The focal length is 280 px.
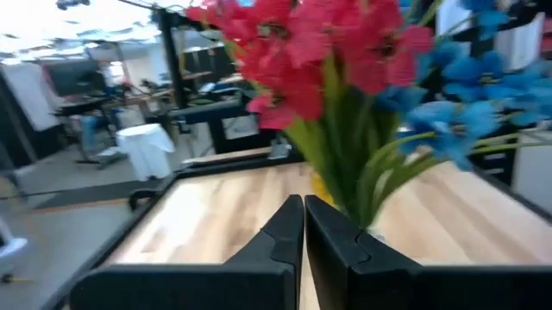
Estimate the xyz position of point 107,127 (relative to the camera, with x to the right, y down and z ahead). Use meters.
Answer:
(-2.826, -0.494, 4.578)

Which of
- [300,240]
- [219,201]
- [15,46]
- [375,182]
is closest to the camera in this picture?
[300,240]

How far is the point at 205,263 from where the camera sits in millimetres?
463

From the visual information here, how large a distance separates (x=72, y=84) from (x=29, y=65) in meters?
0.784

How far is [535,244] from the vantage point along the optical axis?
1.231 feet

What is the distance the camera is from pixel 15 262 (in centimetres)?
227.5

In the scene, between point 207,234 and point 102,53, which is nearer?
point 207,234

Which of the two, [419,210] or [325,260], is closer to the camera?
[325,260]

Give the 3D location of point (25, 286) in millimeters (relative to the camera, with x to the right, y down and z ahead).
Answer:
(-1801, 917, 1971)

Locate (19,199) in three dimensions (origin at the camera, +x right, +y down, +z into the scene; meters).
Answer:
(-3.362, 0.541, 3.586)

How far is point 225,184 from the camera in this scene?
748 mm

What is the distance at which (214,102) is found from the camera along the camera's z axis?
1203mm

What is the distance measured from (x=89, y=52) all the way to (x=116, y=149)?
5.000 ft

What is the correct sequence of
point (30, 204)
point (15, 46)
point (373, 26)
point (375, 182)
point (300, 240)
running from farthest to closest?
point (15, 46) > point (30, 204) > point (375, 182) > point (373, 26) > point (300, 240)

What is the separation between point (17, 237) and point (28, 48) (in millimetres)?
2745

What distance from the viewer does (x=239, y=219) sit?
0.572 metres

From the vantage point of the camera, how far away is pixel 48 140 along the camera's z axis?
4604 mm

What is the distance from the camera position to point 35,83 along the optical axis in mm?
4071

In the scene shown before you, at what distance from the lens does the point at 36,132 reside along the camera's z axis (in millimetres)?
4456

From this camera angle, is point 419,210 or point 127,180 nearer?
point 419,210

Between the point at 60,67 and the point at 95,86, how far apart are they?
17.66 inches

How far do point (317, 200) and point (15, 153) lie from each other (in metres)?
5.639

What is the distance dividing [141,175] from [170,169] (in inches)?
14.13
